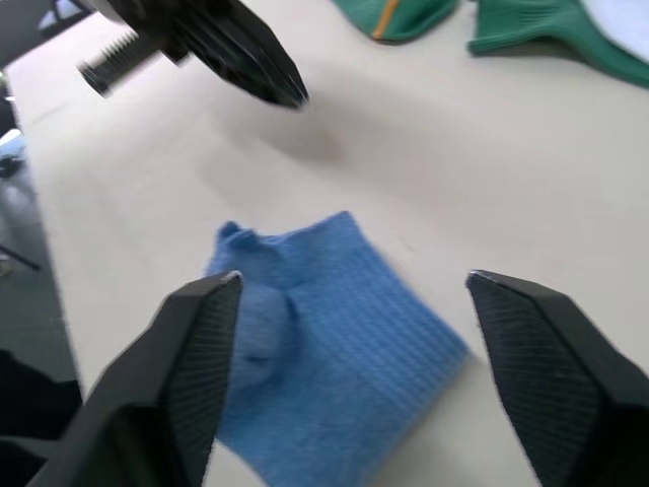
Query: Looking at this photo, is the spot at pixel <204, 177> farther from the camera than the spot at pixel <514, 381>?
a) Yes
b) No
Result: a
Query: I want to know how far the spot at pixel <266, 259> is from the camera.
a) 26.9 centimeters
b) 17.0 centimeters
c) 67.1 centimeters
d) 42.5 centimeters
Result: b
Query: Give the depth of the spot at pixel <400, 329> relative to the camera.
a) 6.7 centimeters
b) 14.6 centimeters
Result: b
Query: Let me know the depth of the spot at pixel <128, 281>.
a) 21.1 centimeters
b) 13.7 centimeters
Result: a
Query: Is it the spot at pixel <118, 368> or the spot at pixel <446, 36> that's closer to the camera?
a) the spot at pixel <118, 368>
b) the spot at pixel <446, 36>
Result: a
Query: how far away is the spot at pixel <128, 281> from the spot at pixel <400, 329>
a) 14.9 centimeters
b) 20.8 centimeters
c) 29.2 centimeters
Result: a
